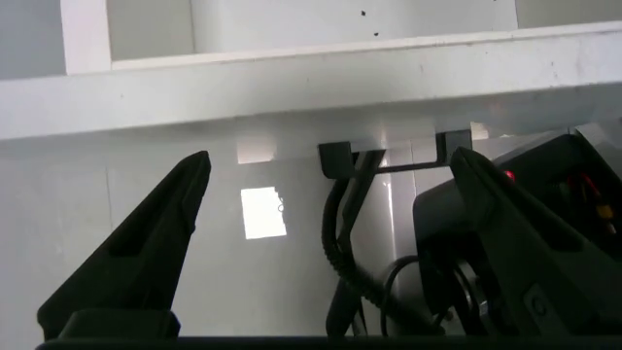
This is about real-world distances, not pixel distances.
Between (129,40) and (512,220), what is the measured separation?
6.85 inches

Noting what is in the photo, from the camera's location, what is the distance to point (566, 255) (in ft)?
0.247

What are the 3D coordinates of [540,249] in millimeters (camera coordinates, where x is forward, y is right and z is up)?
(77, 57, -17)

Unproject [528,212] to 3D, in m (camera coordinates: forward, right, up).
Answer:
(0.090, 0.063, -0.009)

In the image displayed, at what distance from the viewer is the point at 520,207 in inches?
3.62

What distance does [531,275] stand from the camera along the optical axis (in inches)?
3.21

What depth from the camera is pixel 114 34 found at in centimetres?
13.7

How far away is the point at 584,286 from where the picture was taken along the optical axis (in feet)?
0.223

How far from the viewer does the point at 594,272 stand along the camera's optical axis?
7.1 centimetres

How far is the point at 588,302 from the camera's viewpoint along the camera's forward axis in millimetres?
65

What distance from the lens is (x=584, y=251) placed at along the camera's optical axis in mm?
77

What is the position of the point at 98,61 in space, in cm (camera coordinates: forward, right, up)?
(13.2, -8.8, 5.0)

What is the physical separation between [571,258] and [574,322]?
0.56 inches

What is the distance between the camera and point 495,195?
0.097 meters
